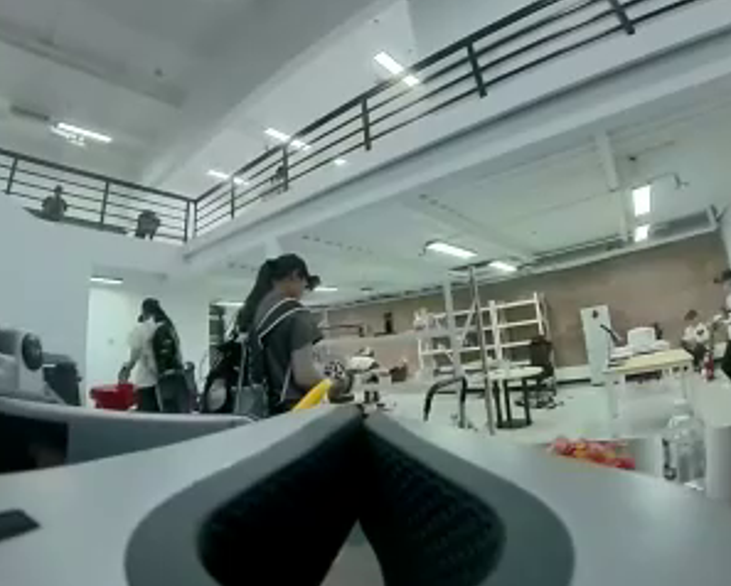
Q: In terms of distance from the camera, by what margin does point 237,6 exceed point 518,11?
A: 1.66 meters.
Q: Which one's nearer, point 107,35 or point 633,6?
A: Point 633,6.
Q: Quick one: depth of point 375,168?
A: 2.96 meters.
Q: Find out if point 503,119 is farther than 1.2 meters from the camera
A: Yes.
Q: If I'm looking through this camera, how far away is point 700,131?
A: 2.47 meters.
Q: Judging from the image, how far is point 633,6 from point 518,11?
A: 0.91 meters.
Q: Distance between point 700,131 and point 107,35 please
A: 7.61 meters.
